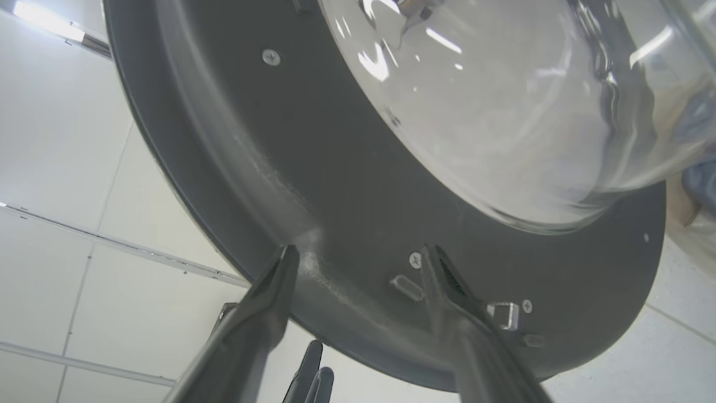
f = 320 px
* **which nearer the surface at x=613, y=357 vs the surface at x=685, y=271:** The surface at x=685, y=271
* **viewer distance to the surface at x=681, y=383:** 399 millimeters
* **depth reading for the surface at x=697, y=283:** 365 millimeters
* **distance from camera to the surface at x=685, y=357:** 409 millimeters
